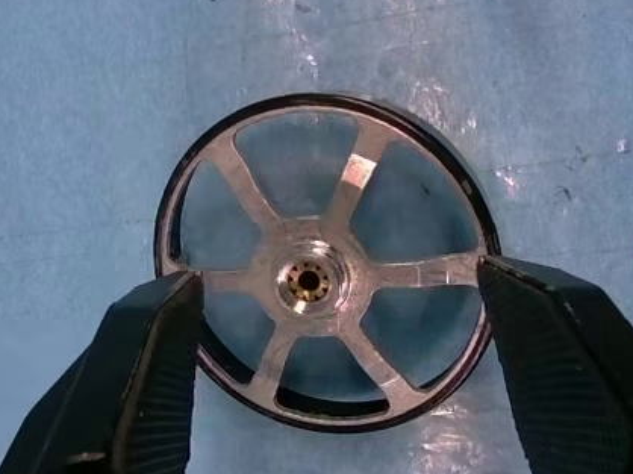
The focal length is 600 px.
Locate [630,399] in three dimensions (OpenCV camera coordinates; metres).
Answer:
(0.034, 0.018, 0.067)

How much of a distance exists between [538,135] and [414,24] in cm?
4.3

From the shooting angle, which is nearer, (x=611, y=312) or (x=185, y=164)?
(x=611, y=312)

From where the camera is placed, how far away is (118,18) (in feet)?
0.543

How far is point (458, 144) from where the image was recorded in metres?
0.157

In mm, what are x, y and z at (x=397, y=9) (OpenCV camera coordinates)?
(21, -60, 156)

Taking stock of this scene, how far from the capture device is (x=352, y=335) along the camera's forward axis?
0.468ft

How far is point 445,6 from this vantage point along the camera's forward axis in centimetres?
15.4

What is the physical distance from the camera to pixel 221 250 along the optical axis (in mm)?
166

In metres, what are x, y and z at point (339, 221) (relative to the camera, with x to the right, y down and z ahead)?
(0.005, -0.004, 0.142)

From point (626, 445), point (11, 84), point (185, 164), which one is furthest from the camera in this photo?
point (11, 84)

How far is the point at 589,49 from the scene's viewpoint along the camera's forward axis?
151mm

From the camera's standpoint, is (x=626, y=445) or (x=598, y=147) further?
(x=598, y=147)

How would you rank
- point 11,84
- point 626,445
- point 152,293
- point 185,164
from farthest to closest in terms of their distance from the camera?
point 11,84 > point 185,164 > point 152,293 > point 626,445

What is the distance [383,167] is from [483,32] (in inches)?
1.71

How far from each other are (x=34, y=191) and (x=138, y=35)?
55 mm

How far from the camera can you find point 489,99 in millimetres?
155

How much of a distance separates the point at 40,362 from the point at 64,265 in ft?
0.100

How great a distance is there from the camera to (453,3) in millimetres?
154

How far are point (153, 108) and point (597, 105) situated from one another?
118 mm

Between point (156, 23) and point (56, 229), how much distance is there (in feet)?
0.218

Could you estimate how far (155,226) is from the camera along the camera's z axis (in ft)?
0.507

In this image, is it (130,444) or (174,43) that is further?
(174,43)
